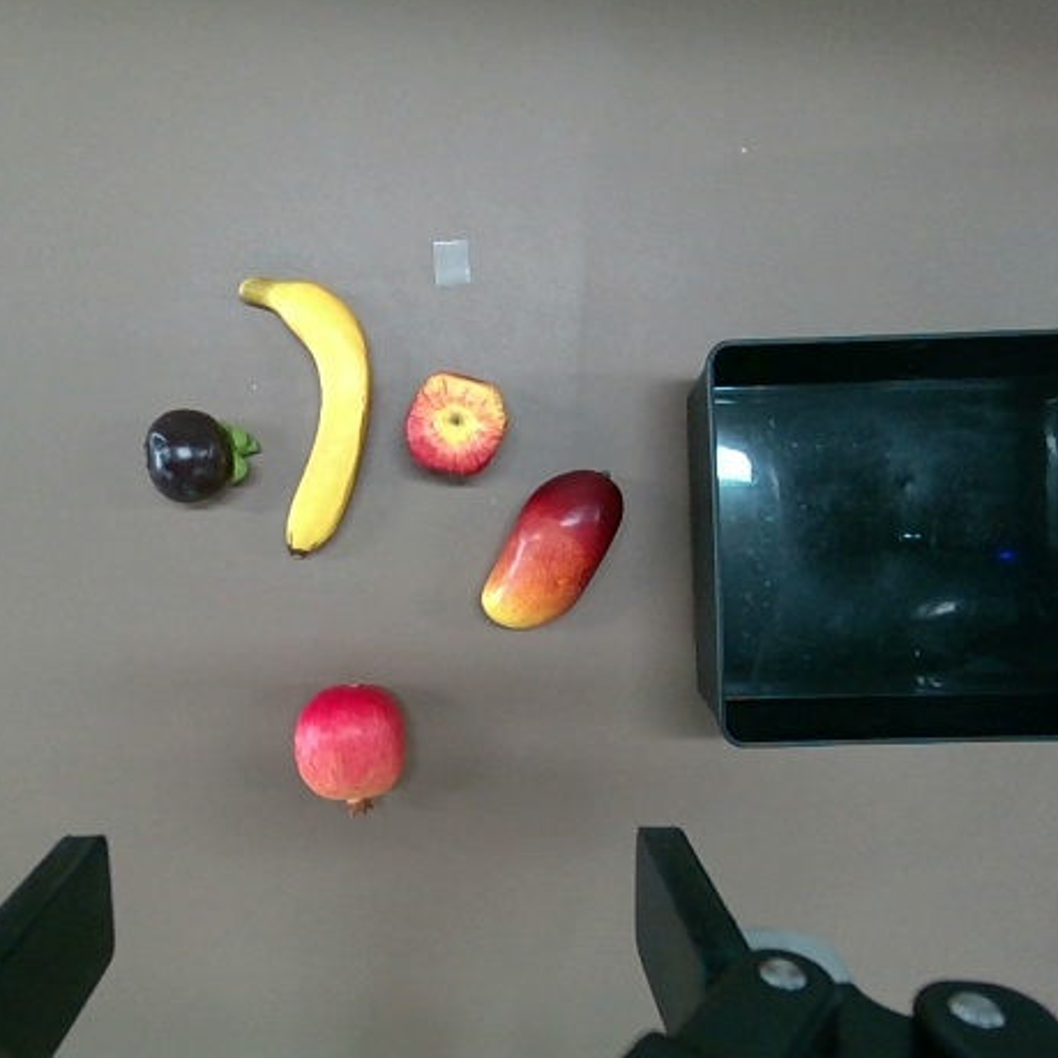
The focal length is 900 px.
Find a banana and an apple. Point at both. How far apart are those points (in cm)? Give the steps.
Banana: pixel (326, 413), depth ≈ 59.3 cm
Apple: pixel (455, 422), depth ≈ 56.7 cm
Gap across the image ≈ 8.5 cm
Depth gap = 59.3 − 56.7 = 2.6 cm
Distance = √(gap across the image² + depth gap²) = √(8.5² + 2.6²) = 8.9 cm
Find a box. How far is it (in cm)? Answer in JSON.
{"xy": [708, 552], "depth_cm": 56.3}
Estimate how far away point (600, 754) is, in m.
0.647
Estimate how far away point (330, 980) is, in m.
0.662
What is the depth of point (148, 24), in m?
0.604
